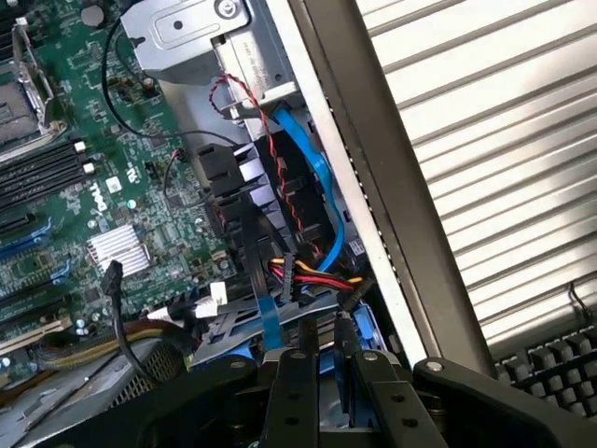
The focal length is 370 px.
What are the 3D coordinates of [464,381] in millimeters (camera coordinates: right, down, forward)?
(43, 40, 95)

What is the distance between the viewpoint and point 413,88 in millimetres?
377

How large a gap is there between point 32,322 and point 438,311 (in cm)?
36.0

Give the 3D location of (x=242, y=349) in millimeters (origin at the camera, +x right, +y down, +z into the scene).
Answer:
(-33, 73, 220)

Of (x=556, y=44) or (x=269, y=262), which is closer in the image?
(x=269, y=262)

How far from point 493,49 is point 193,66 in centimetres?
30.8

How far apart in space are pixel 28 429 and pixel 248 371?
0.214 meters

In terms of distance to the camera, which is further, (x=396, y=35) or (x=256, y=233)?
(x=396, y=35)

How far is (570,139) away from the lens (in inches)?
15.33

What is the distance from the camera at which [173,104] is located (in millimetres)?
352

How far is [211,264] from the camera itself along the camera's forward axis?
0.355 metres

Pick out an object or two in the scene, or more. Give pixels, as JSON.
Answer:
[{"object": "cables", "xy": [312, 274]}]

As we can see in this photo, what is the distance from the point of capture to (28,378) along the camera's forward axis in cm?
34.7

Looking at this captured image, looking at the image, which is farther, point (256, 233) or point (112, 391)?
point (112, 391)

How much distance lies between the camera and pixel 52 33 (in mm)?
335

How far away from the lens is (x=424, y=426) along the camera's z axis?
0.074m

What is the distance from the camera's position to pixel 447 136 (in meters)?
0.382
